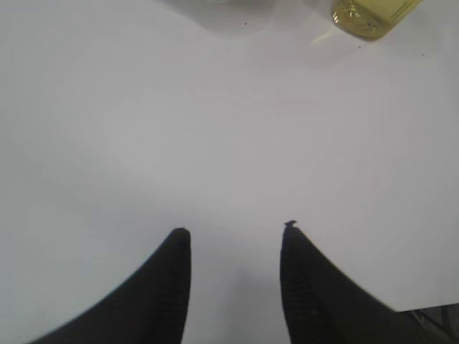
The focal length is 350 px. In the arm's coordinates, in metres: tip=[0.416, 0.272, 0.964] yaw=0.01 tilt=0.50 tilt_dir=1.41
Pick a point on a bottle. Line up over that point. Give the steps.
Bottle: at (368, 19)
Where the gripper would land: (212, 221)
Gap right in the image ≈ 0.142 m
Gap up in the image ≈ 0.190 m
Image right, in the arm's axes = (cos(yaw), sin(yaw)) = (cos(0.01), sin(0.01)) = (1.000, 0.010)
Image up, in the arm's axes = (-sin(yaw), cos(yaw)) = (-0.010, 1.000)
Move = gap right · image right + gap up · image up = 0.142 · (1.000, 0.010) + 0.190 · (-0.010, 1.000) = (0.140, 0.191) m
Goal = tip + move = (0.416, 0.272) + (0.140, 0.191) = (0.556, 0.463) m
Distance to move = √(0.140² + 0.191²) = 0.237 m
Lined up already (within 0.02 m)? 0.237 ≥ 0.02, so no
